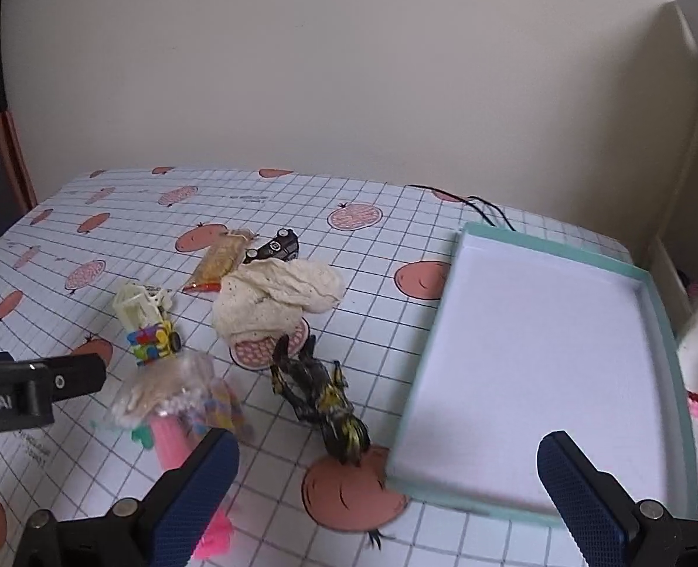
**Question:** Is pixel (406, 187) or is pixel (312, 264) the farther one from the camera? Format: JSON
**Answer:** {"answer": "pixel (406, 187)"}

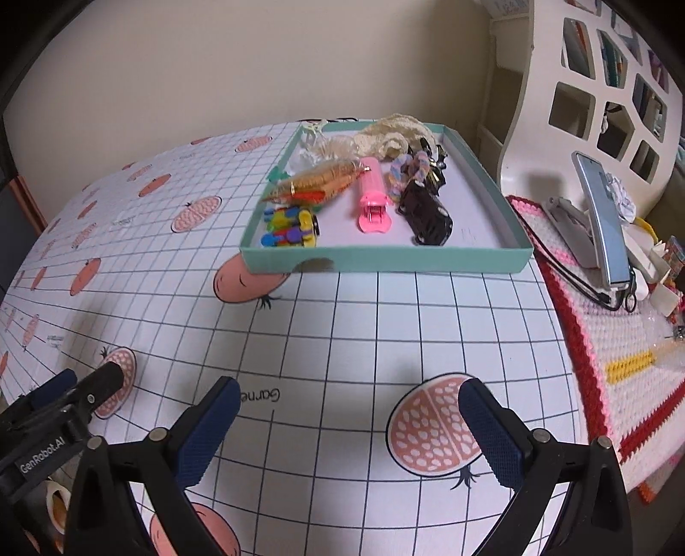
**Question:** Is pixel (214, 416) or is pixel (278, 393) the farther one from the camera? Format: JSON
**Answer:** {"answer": "pixel (278, 393)"}

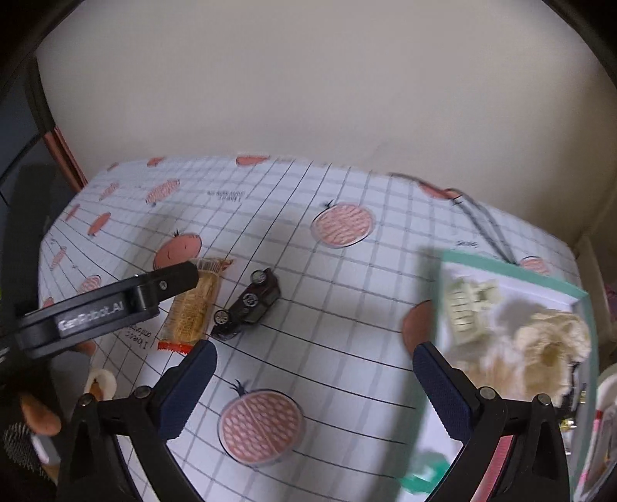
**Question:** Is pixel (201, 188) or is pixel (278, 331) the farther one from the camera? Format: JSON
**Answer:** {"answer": "pixel (201, 188)"}

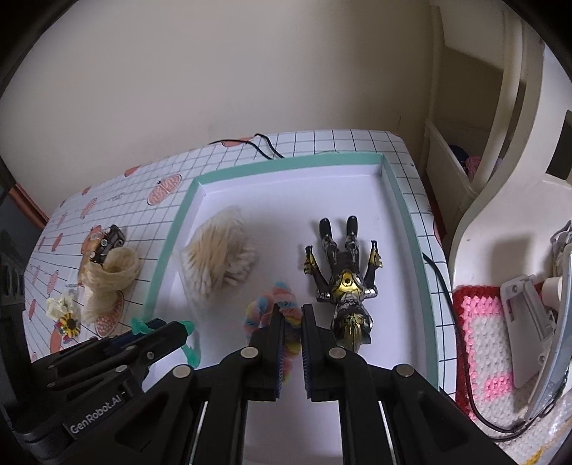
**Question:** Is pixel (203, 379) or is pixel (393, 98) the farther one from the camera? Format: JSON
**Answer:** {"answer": "pixel (393, 98)"}

